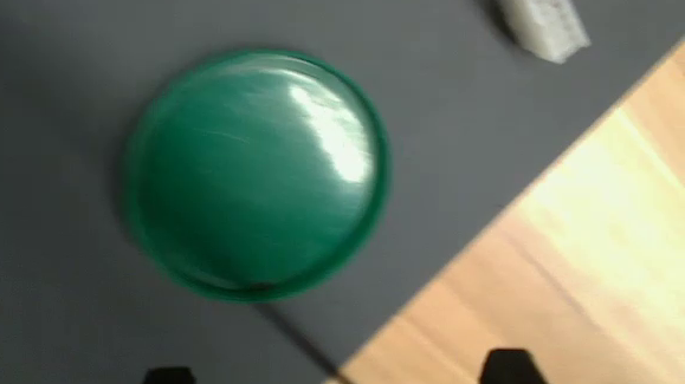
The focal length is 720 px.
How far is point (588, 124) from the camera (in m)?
0.264
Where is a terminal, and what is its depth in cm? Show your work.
Position in the image: (542, 17)
Endpoints: (509, 31), (571, 0)
Span in pixels = sqrt((571 - 509)^2 + (31 - 0)^2) = 69 px
Real span ≈ 2.3 cm
Distance from the camera = focal length * real span / span in pixels = 720 * 2.3 / 69 = 24.0 cm
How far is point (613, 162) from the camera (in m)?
0.270
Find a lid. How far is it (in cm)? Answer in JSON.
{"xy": [256, 171], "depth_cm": 23.9}
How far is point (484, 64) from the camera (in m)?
0.250
